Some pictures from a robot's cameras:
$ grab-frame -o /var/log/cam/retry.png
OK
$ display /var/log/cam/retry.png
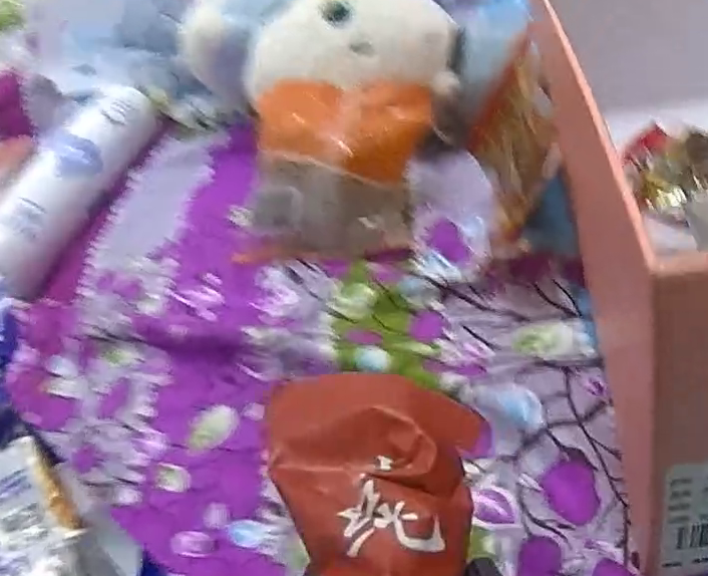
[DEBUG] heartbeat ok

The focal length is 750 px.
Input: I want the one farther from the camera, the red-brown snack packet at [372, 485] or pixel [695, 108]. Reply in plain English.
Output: It's pixel [695, 108].
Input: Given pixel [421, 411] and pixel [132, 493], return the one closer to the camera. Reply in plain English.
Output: Pixel [421, 411] is closer to the camera.
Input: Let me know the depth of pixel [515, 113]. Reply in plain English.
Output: Close to 38.3cm.
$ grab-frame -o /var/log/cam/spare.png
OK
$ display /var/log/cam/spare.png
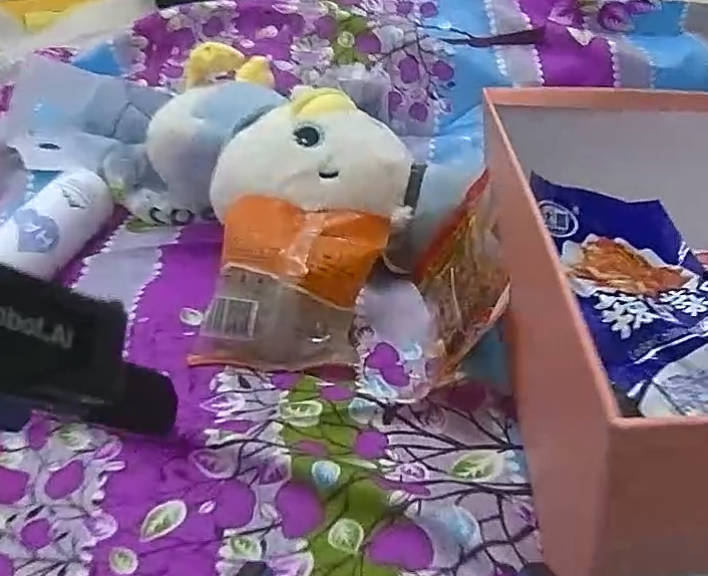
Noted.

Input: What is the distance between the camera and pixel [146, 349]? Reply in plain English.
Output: Roughly 43.8cm.
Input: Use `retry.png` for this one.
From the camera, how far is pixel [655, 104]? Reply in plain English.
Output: The camera is 44.9cm from pixel [655, 104].
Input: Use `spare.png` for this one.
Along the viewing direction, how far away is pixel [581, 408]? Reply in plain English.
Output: It's 20.4cm away.
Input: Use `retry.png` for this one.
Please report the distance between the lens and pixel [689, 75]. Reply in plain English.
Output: That's 43.4cm.
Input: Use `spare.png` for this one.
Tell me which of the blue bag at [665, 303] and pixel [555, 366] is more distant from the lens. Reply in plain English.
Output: The blue bag at [665, 303], by depth.
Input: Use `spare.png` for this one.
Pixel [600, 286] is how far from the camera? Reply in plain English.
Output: The camera is 30.7cm from pixel [600, 286].
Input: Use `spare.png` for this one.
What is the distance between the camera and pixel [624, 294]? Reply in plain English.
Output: 30.7cm from the camera.
